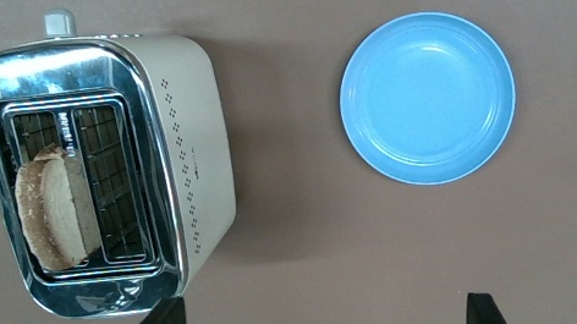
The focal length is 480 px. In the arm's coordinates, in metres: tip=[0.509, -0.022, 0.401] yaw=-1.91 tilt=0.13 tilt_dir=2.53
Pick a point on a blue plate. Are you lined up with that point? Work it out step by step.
Blue plate: pixel (427, 95)
Spot straight below the gripper: (363, 104)
Offset right in the picture ≈ 0.075 m
Offset up in the picture ≈ 0.010 m
Picture right, in the arm's axes = (cos(yaw), sin(yaw)) = (cos(-1.91), sin(-1.91)) = (-0.333, -0.943)
Picture up, in the arm's axes = (-sin(yaw), cos(yaw)) = (0.943, -0.333)
Move = offset right × picture right + offset up × picture up = 0.075 × (-0.333, -0.943) + 0.010 × (0.943, -0.333) = (-0.016, -0.074) m
Goal = tip + move = (0.509, -0.022) + (-0.016, -0.074) = (0.493, -0.096) m
Length of the move = √((-0.016)² + (-0.074)²) = 0.076 m
Lined up (within 0.02 m)? 0.076 ≥ 0.02, so no
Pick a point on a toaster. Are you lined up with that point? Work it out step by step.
Toaster: pixel (128, 102)
Spot straight below the gripper: (363, 104)
Offset right in the picture ≈ -0.186 m
Offset up in the picture ≈ 0.035 m
Picture right, in the arm's axes = (cos(yaw), sin(yaw)) = (cos(-1.91), sin(-1.91)) = (-0.333, -0.943)
Picture up, in the arm's axes = (-sin(yaw), cos(yaw)) = (0.943, -0.333)
Move = offset right × picture right + offset up × picture up = -0.186 × (-0.333, -0.943) + 0.035 × (0.943, -0.333) = (0.095, 0.164) m
Goal = tip + move = (0.509, -0.022) + (0.095, 0.164) = (0.604, 0.142) m
Length of the move = √(0.095² + 0.164²) = 0.190 m
Lined up (within 0.02 m)? 0.190 ≥ 0.02, so no
